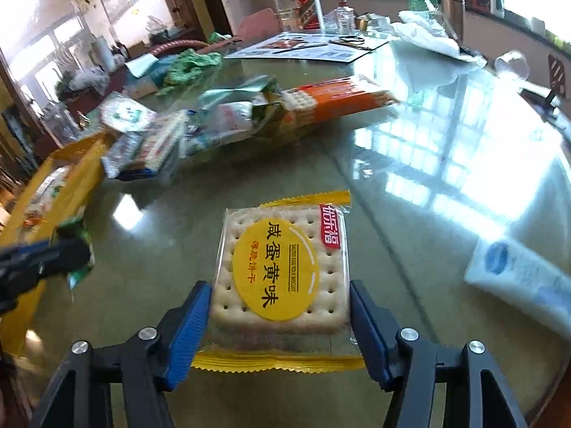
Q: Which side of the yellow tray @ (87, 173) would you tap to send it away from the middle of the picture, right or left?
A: right
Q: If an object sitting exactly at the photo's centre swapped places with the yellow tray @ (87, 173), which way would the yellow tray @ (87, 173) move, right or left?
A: right
